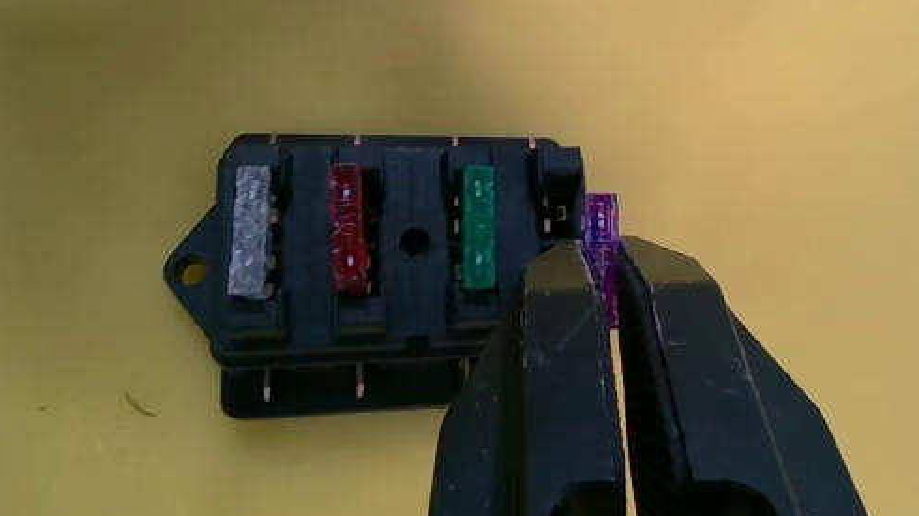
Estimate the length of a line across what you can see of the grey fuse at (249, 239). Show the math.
Actual span ≈ 2.3 cm
Endpoints: (249, 166), (249, 299)
Span in pixels = 299 − 166 = 133 px
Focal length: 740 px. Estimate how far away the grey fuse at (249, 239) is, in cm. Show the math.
Depth = focal length × actual span / span in pixels = 740 × 2.3 / 133 = 12.8 cm
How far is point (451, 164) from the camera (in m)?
0.140
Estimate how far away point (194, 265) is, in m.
0.134
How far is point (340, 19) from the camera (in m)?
0.155
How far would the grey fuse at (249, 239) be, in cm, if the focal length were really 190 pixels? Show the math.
Depth = focal length × actual span / span in pixels = 190 × 2.3 / 133 = 3.3 cm
